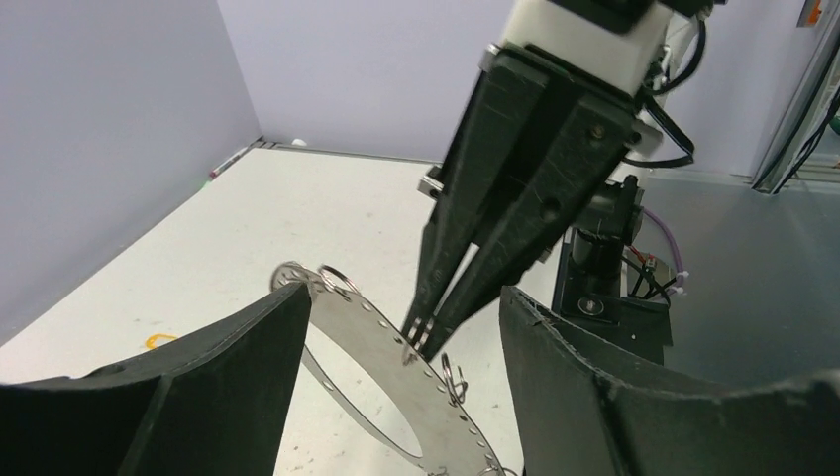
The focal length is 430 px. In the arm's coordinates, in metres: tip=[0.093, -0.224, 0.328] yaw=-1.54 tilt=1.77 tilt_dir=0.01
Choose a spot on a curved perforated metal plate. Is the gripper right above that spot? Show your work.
Curved perforated metal plate: pixel (345, 317)
Spot straight below the gripper: (419, 406)
Offset right in the picture ≈ -0.028 m
Offset up in the picture ≈ 0.014 m
Picture right, in the arm's axes = (cos(yaw), sin(yaw)) = (cos(-1.54), sin(-1.54)) = (0.031, -1.000)
Picture up, in the arm's axes = (-sin(yaw), cos(yaw)) = (1.000, 0.031)
Move = offset right × picture right + offset up × picture up = -0.028 × (0.031, -1.000) + 0.014 × (1.000, 0.031) = (0.013, 0.028) m
New position = tip + move = (0.093, -0.224) + (0.013, 0.028) = (0.106, -0.196) m
Length of the move = √(0.013² + 0.028²) = 0.031 m
Lined up (within 0.02 m)? 0.031 ≥ 0.02, so no
